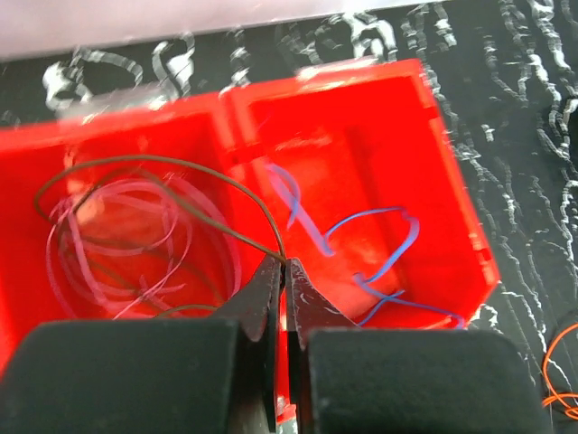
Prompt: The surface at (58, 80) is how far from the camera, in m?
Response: 0.229

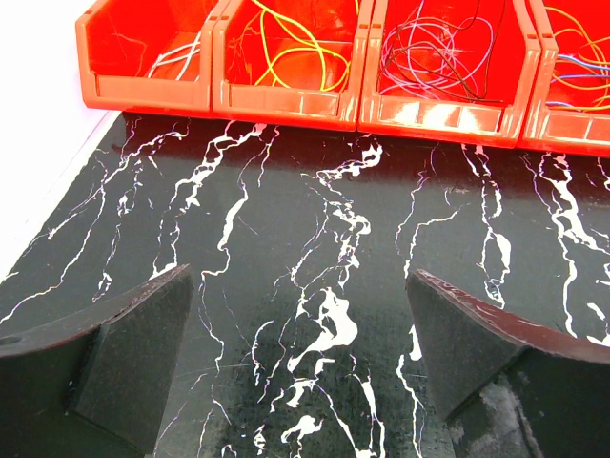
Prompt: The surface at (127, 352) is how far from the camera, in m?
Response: 0.096

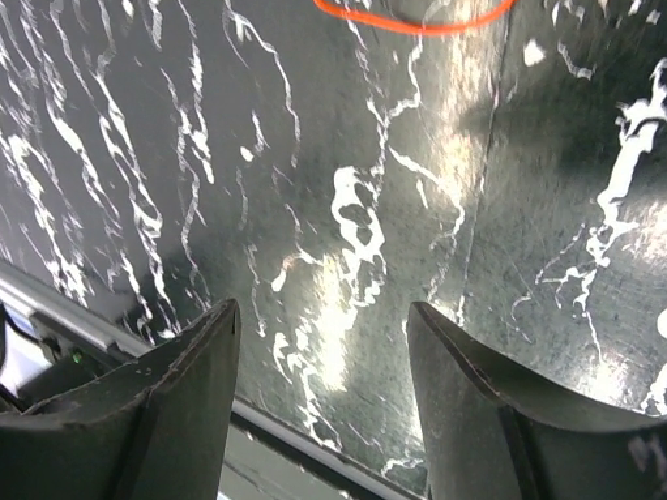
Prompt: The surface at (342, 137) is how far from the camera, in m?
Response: 0.208

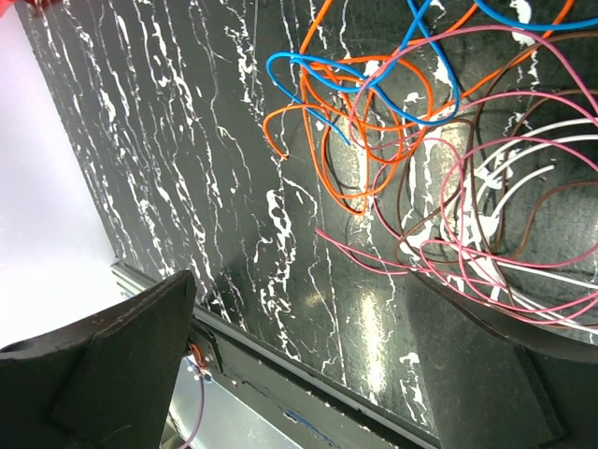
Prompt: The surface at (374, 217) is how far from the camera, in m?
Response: 0.254

